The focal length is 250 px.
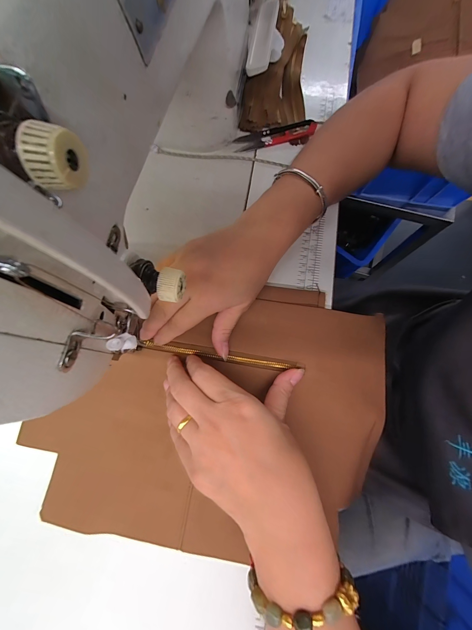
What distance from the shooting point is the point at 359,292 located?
0.449 m

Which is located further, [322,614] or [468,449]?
[468,449]

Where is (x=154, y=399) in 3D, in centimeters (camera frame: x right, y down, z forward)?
(-8.2, 8.5, 25.0)

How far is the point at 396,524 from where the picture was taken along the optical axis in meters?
0.334

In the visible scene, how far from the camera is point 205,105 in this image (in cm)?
26.6

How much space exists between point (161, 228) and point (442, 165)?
0.292 m

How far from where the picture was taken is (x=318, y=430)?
0.240 meters

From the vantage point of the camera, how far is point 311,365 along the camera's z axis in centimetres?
25.0

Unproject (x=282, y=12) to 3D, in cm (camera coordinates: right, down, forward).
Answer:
(6.5, -41.8, 34.3)

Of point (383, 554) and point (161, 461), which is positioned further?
point (383, 554)

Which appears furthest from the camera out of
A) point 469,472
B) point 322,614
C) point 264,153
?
point 264,153

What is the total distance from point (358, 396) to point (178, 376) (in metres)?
0.176

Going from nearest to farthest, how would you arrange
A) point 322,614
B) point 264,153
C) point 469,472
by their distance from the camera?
point 322,614, point 469,472, point 264,153

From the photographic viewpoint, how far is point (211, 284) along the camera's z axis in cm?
20.8

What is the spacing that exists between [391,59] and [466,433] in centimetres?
71.0

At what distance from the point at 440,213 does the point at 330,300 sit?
542 mm

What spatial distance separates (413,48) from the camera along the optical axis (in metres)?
0.502

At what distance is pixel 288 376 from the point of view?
241mm

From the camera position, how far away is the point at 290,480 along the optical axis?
6.75 inches

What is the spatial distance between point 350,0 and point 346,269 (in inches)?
21.21

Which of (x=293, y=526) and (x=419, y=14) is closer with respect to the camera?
(x=293, y=526)

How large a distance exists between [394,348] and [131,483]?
1.275 feet

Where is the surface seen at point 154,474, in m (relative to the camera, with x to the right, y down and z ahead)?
(-0.077, 0.151, 0.234)
